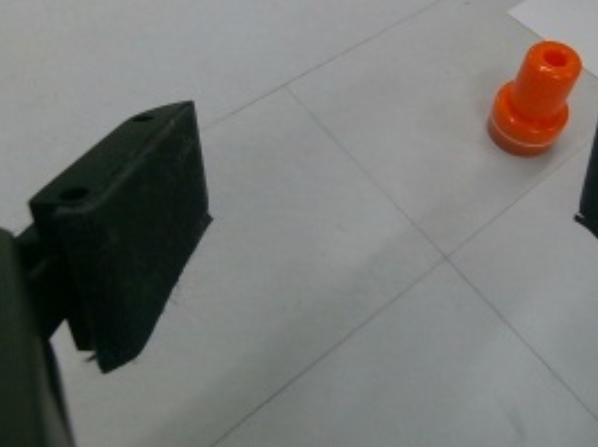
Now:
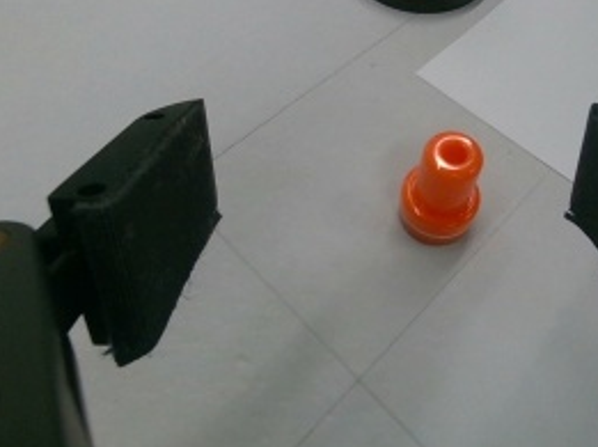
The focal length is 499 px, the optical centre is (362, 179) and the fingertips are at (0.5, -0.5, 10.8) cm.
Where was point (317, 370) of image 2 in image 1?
[408, 244]
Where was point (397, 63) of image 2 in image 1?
[489, 2]
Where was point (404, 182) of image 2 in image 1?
[496, 95]
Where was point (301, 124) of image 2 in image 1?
[397, 45]
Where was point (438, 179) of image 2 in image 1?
[537, 83]
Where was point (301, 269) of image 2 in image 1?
[395, 162]
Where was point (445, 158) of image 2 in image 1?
[547, 61]
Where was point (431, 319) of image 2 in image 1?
[516, 216]
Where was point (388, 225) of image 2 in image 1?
[477, 135]
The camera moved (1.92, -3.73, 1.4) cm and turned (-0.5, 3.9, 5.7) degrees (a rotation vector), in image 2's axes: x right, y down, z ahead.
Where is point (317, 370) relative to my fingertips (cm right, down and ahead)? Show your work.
Match in image 1: (408, 244)
Lens distortion: small
Corrected for the turn = (408, 244) rotated by (0.5, -3.9, -5.7) degrees = (380, 236)
Parallax in y = 236 − 370 = -134 px
Pixels from centre = 236 − 179 = 57 px
Depth = (focal length × move down − pixels from centre × move ahead) / parallax = (499 × (-3.73) − 57 × 1.4) / (-134) = (-1861.27 − 79.8) / (-134) = -1941.07 / (-134) = 14.5 cm
Right of the camera = (x − centre x) × depth / focal length = (317 − 362) × 14.5 / 499 = -1.3 cm
Down from the camera = (y − centre y) × depth / focal length = (370 − 179) × 14.5 / 499 = 5.6 cm
From the fingertips = (right, down, depth) − fingertips = (-1.3, 5.6, 14.5) − (0.5, -0.5, 10.8) = (-1.8, 6.1, 3.7) cm
If I closed now, would that point be between the fingertips? no
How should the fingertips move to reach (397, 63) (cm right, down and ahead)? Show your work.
Match in image 1: (489, 2)
Lens distortion: small
Corrected for the turn = (489, 2) rotated by (0.5, -3.9, -5.7) degrees = (436, -10)
Parallax in y = -10 − 63 = -73 px
Pixels from centre = -10 − 179 = -189 px
Depth = (focal length × move down − pixels from centre × move ahead) / parallax = (499 × (-3.73) − (-189) × 1.4) / (-73) = (-1861.27 − (-264.6)) / (-73) = -1596.67 / (-73) = 21.9 cm
Right of the camera = (x − centre x) × depth / focal length = (397 − 362) × 21.9 / 499 = 1.5 cm
Down from the camera = (y − centre y) × depth / focal length = (63 − 179) × 21.9 / 499 = -5.1 cm
From the fingertips = (right, down, depth) − fingertips = (1.5, -5.1, 21.9) − (0.5, -0.5, 10.8) = (1.0, -4.6, 11.1) cm
If I closed now, would that point be between the fingertips? no
